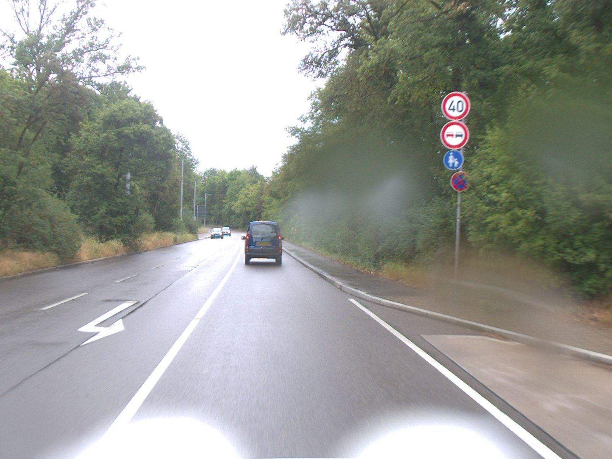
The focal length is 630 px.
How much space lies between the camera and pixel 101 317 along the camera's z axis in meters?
10.8

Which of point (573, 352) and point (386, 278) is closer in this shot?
point (573, 352)

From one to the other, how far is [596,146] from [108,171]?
1054 inches

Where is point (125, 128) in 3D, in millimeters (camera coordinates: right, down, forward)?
(-9551, -5079, 32936)

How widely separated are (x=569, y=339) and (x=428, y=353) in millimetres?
2113

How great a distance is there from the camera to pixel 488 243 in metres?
12.3

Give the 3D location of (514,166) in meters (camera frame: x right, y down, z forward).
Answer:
(4.15, -1.19, 12.61)

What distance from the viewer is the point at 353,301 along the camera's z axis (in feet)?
44.6

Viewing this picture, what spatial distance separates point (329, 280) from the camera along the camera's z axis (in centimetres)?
1872

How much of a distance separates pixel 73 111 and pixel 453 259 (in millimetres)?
12465

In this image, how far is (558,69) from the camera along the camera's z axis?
1457cm

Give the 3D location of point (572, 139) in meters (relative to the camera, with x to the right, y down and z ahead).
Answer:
(4.77, -1.53, 11.34)

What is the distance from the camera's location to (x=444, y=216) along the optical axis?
16654 mm

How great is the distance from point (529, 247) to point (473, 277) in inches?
133

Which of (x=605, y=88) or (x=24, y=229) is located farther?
(x=24, y=229)

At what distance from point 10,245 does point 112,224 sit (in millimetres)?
13810

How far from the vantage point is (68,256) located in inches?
902

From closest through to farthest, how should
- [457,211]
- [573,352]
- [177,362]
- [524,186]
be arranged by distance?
[177,362]
[573,352]
[524,186]
[457,211]

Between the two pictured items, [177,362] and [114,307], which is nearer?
[177,362]

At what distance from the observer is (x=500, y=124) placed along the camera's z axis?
15221 millimetres

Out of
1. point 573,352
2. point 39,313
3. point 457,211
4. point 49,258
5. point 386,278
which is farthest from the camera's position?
point 49,258

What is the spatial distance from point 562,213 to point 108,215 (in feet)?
87.2

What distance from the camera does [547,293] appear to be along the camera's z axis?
11.4 meters
